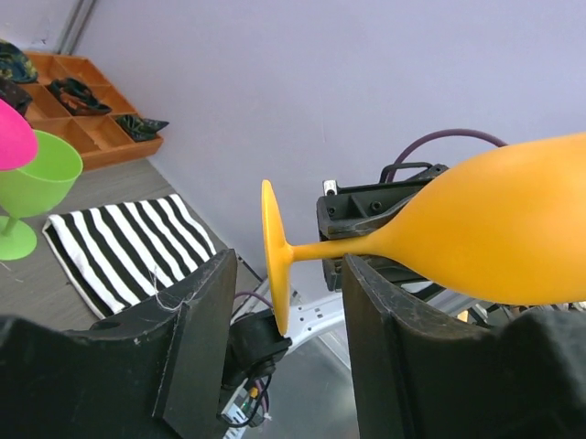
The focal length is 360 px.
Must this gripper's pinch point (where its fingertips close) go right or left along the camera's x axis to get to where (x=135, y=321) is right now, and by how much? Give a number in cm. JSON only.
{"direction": "left", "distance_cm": 3.2}

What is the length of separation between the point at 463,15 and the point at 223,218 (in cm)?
61.9

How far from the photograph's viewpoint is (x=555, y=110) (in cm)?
58.5

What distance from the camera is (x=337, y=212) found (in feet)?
0.77

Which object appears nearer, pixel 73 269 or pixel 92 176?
pixel 73 269

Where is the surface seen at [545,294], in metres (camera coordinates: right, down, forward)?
(0.104, 0.030, 0.145)

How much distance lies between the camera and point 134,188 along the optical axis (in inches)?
28.23

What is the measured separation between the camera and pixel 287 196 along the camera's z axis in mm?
786

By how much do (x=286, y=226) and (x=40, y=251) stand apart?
18.14 inches

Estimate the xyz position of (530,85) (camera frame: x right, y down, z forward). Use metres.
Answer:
(0.393, -0.225, 0.586)

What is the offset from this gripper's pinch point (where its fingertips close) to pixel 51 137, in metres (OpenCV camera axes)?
(-0.298, -0.121, 0.292)

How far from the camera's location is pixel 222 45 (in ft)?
2.38

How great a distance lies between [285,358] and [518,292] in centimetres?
61.5

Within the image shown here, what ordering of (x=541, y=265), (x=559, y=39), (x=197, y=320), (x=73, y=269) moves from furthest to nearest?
(x=559, y=39)
(x=73, y=269)
(x=541, y=265)
(x=197, y=320)

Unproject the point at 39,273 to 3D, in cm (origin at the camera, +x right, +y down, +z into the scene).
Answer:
(-35.1, 7.2, 49.2)

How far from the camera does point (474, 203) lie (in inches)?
5.78

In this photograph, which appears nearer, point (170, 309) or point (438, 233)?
point (170, 309)

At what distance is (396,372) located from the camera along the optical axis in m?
0.07

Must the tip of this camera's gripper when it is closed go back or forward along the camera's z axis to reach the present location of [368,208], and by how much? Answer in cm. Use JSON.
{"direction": "forward", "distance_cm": 8.6}

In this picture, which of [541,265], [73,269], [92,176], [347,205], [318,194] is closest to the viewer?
[541,265]

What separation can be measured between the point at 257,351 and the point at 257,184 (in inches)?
16.02

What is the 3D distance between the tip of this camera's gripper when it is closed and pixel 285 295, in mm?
17

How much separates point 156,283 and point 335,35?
0.55m

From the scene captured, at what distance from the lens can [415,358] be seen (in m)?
0.06

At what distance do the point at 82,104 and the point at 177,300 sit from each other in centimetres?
71.1

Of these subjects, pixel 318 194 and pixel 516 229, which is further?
pixel 318 194

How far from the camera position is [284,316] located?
161 millimetres
